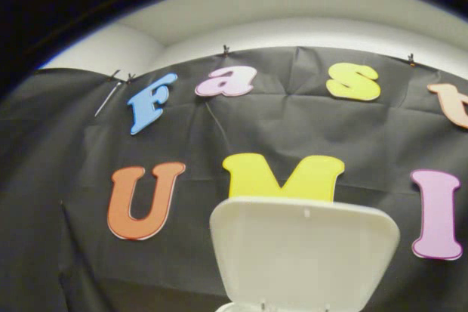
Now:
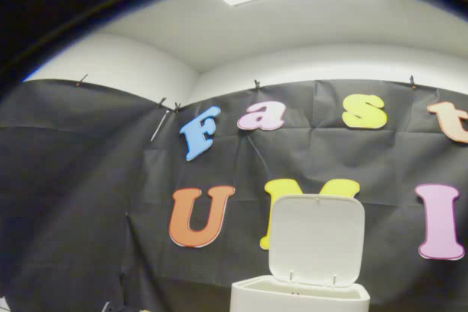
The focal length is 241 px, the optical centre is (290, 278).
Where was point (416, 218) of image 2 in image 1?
[410, 209]
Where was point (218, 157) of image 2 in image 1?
[168, 129]
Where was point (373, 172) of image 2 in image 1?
[360, 150]
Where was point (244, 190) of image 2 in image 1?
[197, 167]
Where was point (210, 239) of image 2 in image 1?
[156, 230]
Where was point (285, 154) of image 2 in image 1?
[251, 123]
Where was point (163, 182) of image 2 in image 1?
[102, 162]
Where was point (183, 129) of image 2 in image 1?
[132, 100]
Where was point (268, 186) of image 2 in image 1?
[227, 163]
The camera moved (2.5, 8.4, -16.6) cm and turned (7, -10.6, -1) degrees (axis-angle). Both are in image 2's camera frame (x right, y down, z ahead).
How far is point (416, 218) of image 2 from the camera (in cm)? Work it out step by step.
In image 1: (410, 209)
Lens distortion: too large to triangulate
Estimated depth ≈ 71.8 cm
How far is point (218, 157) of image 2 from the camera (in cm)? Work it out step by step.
In image 1: (168, 129)
Lens distortion: too large to triangulate
Estimated depth ≈ 91.9 cm
